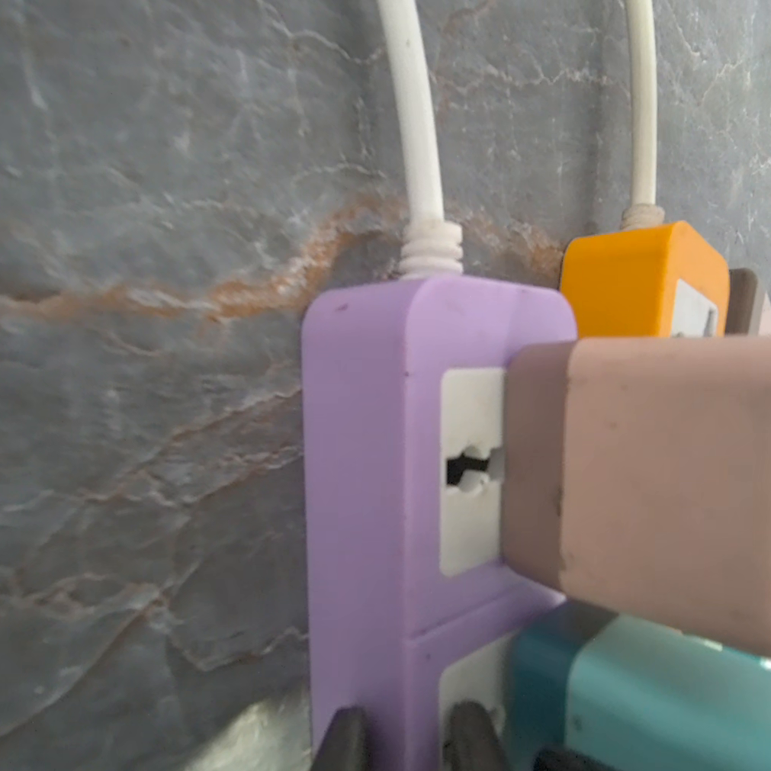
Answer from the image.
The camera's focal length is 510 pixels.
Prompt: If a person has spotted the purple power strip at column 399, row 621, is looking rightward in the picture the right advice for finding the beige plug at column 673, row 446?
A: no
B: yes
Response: B

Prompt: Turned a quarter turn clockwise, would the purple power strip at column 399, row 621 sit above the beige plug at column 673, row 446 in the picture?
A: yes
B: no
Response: A

